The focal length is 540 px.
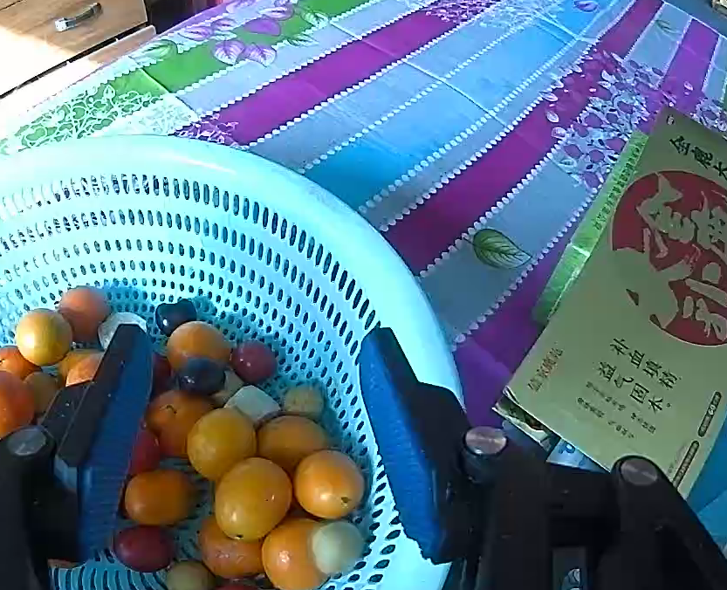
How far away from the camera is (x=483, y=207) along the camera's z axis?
43.9 cm

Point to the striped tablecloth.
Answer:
(476, 77)

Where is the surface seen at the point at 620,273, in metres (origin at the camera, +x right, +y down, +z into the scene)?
(0.145, -0.006, 0.276)

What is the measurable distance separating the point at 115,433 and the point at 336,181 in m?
0.36

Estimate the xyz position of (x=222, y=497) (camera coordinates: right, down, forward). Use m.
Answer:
(-0.061, 0.096, 0.232)

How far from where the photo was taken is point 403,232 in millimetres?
413

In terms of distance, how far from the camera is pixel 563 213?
0.45 meters

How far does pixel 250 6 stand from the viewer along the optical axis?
1.909ft

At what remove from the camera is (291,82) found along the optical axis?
0.51m

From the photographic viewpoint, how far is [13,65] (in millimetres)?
853

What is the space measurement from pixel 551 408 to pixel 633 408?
4.5 cm

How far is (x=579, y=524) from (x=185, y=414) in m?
0.24

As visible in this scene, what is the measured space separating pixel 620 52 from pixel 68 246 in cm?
68.6

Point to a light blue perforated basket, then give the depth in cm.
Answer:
[302, 225], 28.0 cm

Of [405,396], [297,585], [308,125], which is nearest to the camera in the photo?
[405,396]

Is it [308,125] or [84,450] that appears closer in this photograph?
[84,450]

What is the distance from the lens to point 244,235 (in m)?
0.31

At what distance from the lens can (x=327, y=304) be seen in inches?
11.49

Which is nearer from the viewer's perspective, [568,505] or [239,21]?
[568,505]
